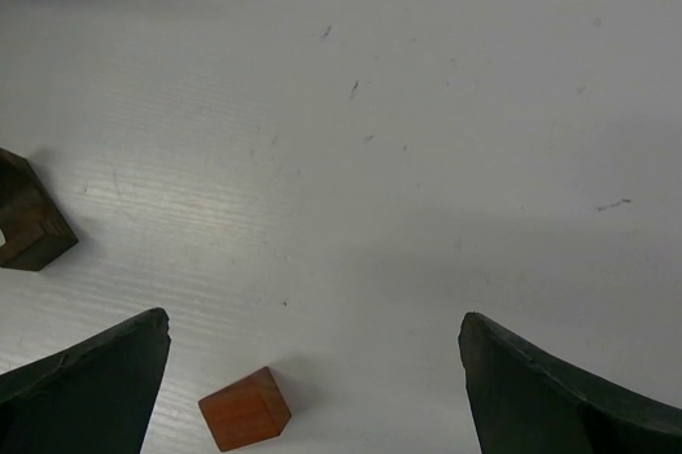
Q: Would you say the orange-brown cube is left or right of the gripper?
[A] right
[B] left
A: B
Q: how far forward must the claw go to be level with the orange-brown cube
[A] 17 mm
[B] 29 mm
A: A
